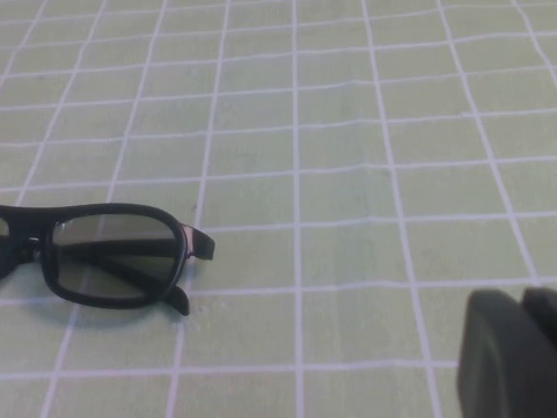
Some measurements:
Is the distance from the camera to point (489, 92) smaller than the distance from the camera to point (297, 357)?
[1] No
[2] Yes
[1] No
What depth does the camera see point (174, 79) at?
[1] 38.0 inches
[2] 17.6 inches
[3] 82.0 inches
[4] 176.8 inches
[2] 17.6 inches
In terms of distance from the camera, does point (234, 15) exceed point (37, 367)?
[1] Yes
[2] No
[1] Yes
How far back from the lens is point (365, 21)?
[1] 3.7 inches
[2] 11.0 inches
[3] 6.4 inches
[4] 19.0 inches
[4] 19.0 inches
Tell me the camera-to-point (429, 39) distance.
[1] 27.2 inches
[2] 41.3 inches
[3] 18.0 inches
[3] 18.0 inches
